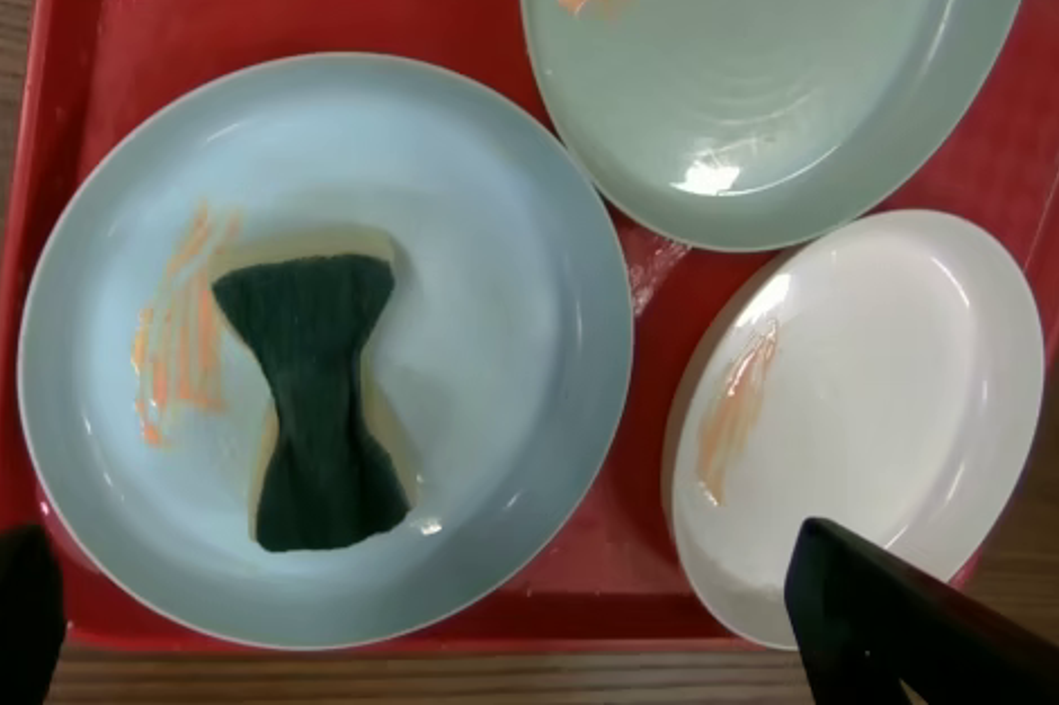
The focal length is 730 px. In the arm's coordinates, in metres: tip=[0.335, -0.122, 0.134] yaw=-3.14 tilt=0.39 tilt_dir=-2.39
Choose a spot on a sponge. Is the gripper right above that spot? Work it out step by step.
Sponge: pixel (300, 289)
Going straight down, the gripper lands at: (301, 347)
Error right in the picture: about 0.000 m
Error up in the picture: about 0.016 m
Picture right, in the arm's axes = (cos(yaw), sin(yaw)) = (cos(-3.14), sin(-3.14)) = (-1.000, -0.002)
Picture up, in the arm's axes = (-sin(yaw), cos(yaw)) = (0.002, -1.000)
Move = error right * picture right + error up * picture up = 0.000 * (-1.000, -0.002) + 0.016 * (0.002, -1.000) = (0.000, -0.016) m
Target = tip + move = (0.335, -0.122) + (0.000, -0.016) = (0.335, -0.138) m
Distance to move = sqrt(0.000^2 + (-0.016)^2) = 0.016 m
Lined up (within 0.02 m)? 0.016 < 0.02, so yes
